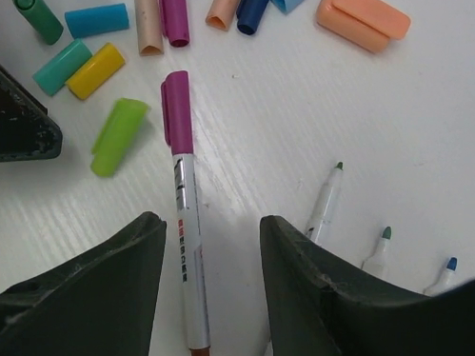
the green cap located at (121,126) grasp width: 1.4 centimetres
